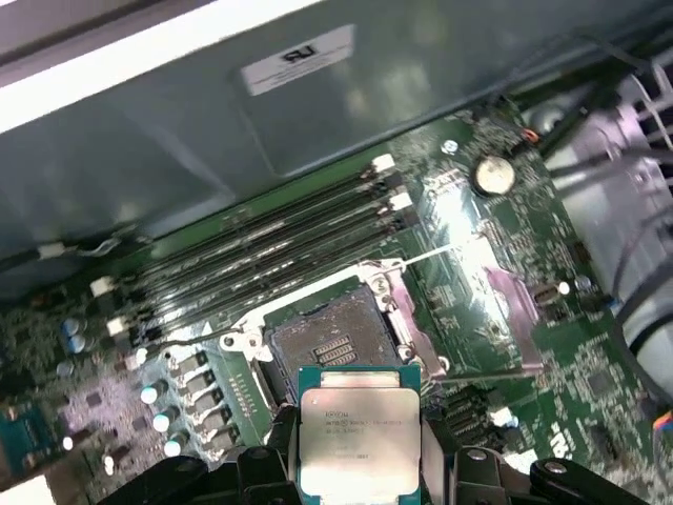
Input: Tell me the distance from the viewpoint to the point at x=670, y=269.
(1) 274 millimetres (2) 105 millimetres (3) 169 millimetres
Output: 3
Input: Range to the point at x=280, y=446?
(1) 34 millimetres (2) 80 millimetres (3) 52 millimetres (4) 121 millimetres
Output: 4
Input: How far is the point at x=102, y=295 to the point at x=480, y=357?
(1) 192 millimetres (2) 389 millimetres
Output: 1
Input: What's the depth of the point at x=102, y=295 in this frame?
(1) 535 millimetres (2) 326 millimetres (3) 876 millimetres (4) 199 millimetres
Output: 4
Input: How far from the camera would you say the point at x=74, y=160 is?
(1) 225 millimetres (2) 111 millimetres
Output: 2
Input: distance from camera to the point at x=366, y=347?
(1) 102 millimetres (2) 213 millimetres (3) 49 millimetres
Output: 2
